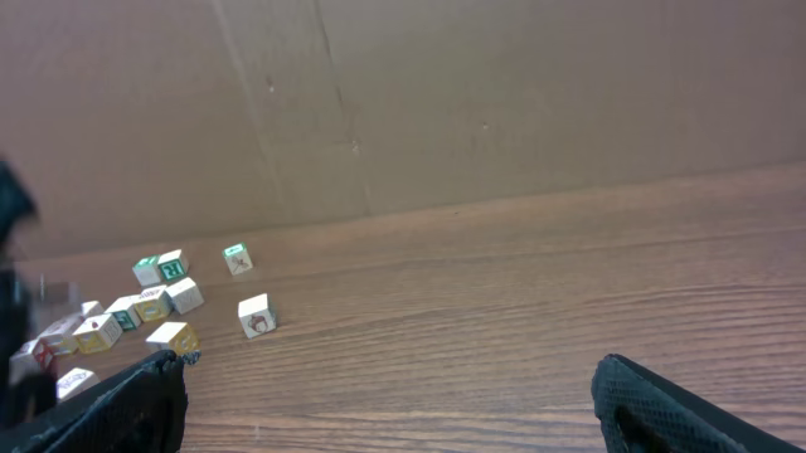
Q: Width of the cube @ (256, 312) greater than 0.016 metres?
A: yes
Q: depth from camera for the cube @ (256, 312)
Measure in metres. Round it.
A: 0.42 metres
